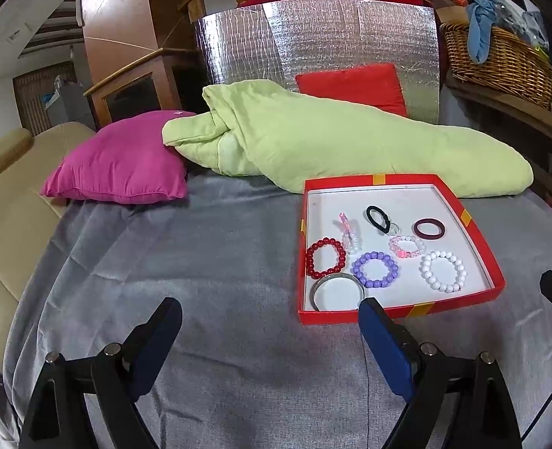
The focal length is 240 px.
* **pixel (155, 99) camera depth:** 729 millimeters.
* **pixel (310, 130) z distance from camera:** 394 millimeters.
* **est. distance pixel (180, 106) to pixel (133, 300):** 756 millimeters.
* **depth margin pixel (180, 106) over pixel (133, 300):** 476 millimeters.
